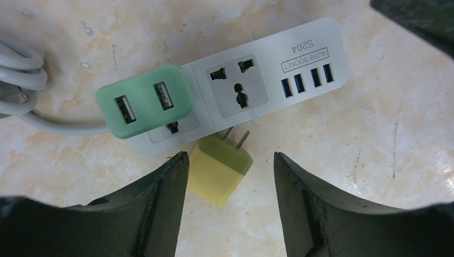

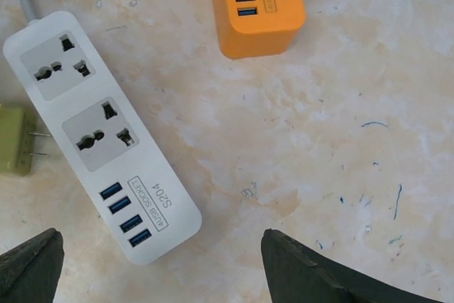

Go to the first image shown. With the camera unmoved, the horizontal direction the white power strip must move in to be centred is left.
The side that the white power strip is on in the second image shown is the left.
